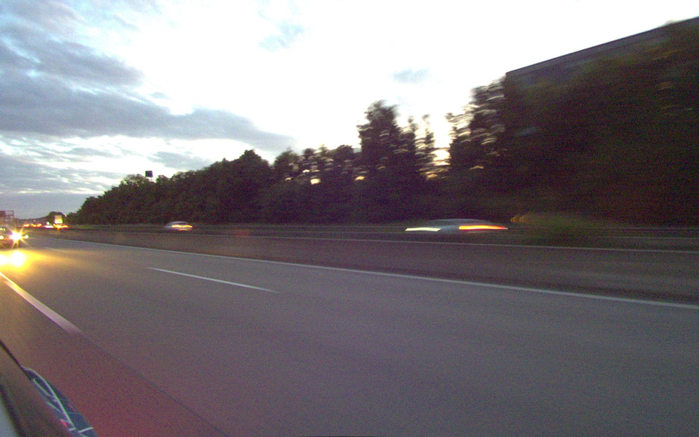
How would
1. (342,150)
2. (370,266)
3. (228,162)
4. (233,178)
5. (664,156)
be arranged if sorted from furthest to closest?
(228,162)
(233,178)
(342,150)
(664,156)
(370,266)

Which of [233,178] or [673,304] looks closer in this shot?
[673,304]

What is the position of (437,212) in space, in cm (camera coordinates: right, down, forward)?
(978, -51, 3801)

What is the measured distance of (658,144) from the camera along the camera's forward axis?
83.0 ft

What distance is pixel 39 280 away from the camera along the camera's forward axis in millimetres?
10017

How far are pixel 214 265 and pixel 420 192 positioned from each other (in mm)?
33691

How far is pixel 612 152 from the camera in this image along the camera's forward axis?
3028 centimetres

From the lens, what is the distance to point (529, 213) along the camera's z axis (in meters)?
31.9

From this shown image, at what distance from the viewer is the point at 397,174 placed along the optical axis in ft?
142

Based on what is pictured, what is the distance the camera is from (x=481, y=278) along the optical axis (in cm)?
888

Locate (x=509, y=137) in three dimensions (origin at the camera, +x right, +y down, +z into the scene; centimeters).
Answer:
(1532, -715, 3354)

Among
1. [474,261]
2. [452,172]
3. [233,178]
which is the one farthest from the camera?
[233,178]

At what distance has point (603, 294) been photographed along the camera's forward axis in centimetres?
710

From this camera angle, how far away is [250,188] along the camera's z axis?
61775 mm

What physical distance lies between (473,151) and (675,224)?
19067mm

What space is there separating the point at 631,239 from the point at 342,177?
130ft

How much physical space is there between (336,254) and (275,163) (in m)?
53.5

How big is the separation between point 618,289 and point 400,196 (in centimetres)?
3390

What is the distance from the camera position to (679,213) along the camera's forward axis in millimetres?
24157

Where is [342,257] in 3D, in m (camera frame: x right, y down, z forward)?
(-0.07, 1.30, 11.99)

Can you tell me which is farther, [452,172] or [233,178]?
[233,178]

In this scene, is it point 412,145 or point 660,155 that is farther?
point 412,145

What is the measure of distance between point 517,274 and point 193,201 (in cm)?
7646
